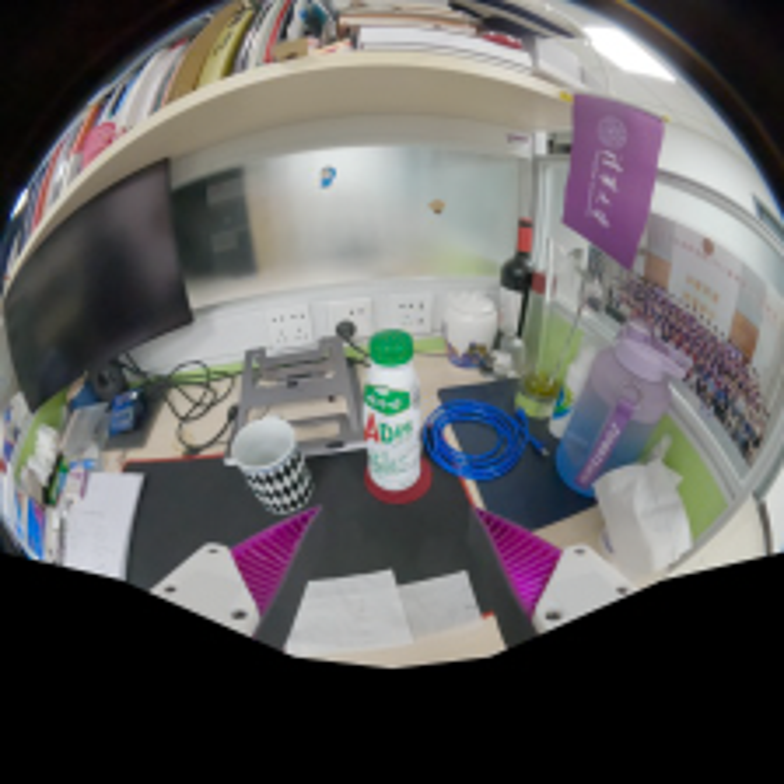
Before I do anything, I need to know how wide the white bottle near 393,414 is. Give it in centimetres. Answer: 5.0 centimetres
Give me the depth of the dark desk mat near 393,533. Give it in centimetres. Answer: 32.0 centimetres
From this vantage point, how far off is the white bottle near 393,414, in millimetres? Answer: 287 millimetres
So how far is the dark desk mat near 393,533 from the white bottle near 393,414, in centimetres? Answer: 14.3 centimetres
